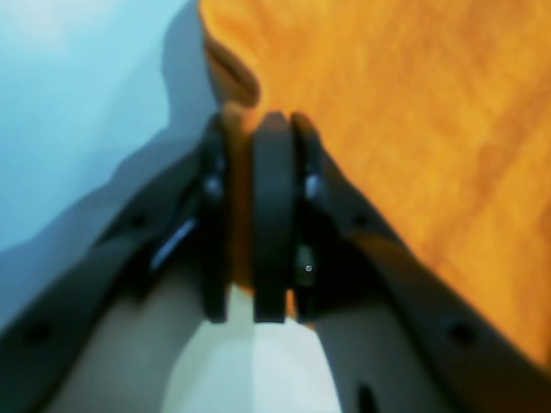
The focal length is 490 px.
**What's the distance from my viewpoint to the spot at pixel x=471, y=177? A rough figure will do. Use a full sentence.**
The depth of the spot at pixel x=471, y=177 is 14 cm.

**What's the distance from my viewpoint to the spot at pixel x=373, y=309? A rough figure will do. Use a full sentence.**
The depth of the spot at pixel x=373, y=309 is 8 cm.

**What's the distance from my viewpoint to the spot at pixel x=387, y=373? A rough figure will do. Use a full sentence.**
The depth of the spot at pixel x=387, y=373 is 7 cm.

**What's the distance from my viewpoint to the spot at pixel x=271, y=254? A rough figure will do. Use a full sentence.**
The depth of the spot at pixel x=271, y=254 is 10 cm.

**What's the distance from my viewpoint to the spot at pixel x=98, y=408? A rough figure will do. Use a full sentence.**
The depth of the spot at pixel x=98, y=408 is 7 cm.

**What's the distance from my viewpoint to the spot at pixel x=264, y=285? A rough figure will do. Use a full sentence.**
The depth of the spot at pixel x=264, y=285 is 10 cm.

